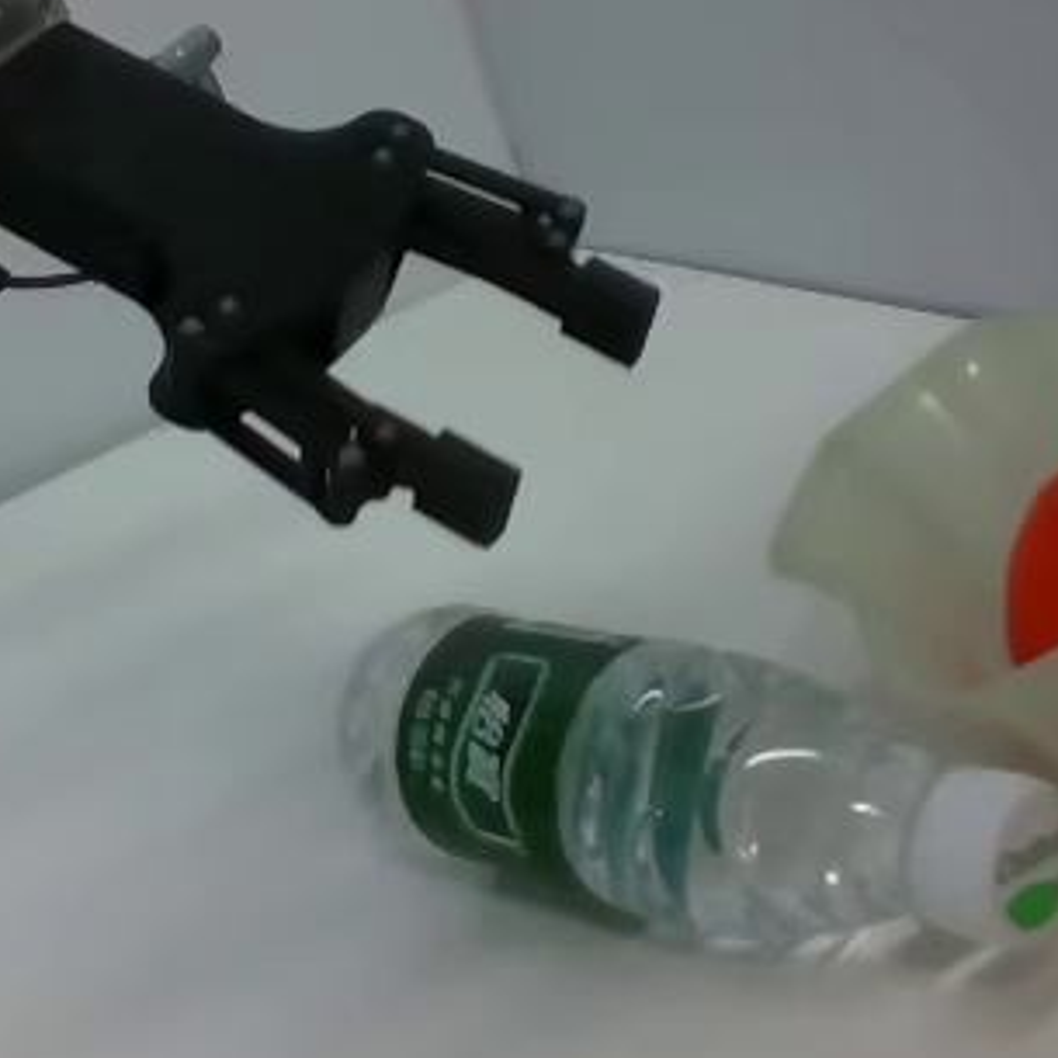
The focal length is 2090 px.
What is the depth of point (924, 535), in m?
0.526
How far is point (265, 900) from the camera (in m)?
0.540
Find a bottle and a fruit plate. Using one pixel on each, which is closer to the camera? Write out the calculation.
Bottle: pixel (698, 792), depth ≈ 43.5 cm
Fruit plate: pixel (907, 515), depth ≈ 52.8 cm
Compare the depths: 43.5 < 52.8
Answer: bottle
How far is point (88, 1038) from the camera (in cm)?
51.0
